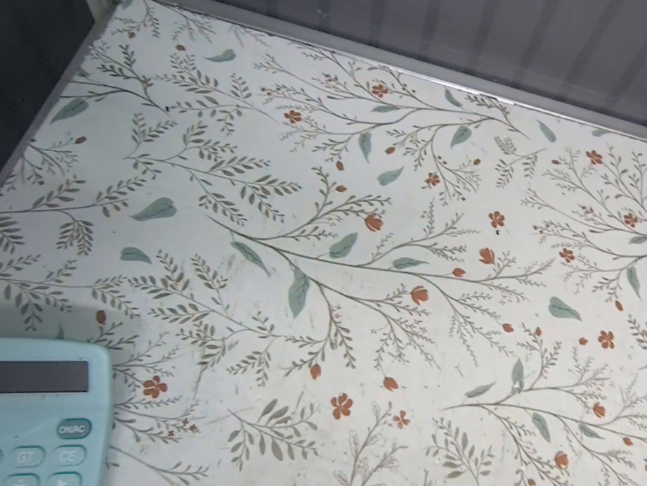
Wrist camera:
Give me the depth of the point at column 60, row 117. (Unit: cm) 46.3 centimeters
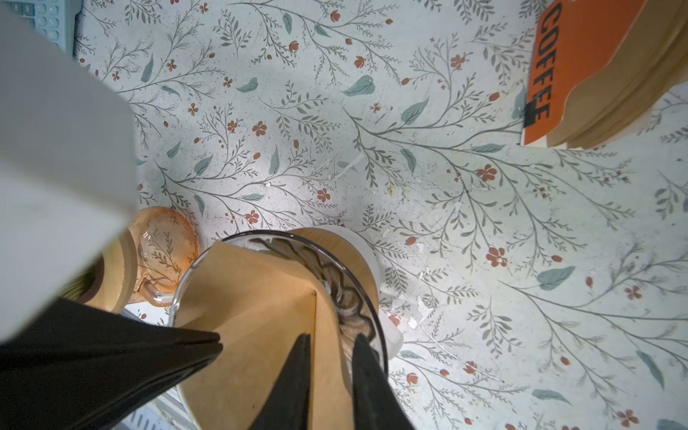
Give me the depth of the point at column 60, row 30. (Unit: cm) 31.6 centimeters
